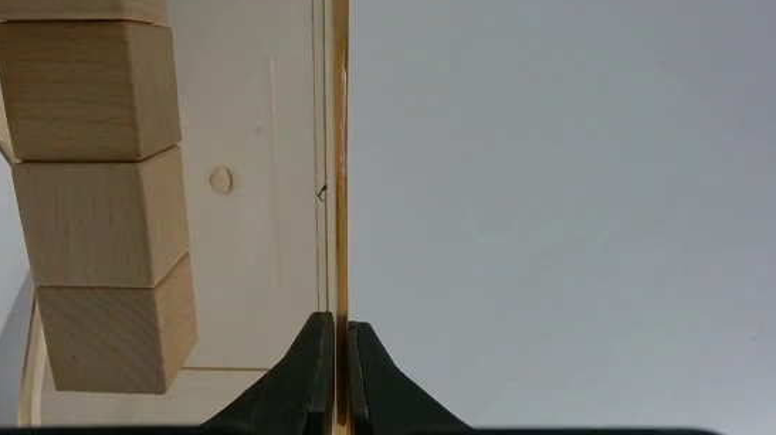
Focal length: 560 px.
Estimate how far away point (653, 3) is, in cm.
54.0
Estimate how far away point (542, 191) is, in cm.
62.4
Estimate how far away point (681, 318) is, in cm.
68.4
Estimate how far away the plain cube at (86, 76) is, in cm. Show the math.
Real span ≈ 3.2 cm
Opposite edges: (86, 21), (86, 160)
Span in the image = 160 − 21 = 139 px
Depth = focal length × real span ÷ span in the image = 560 × 3.2 ÷ 139 = 12.9 cm
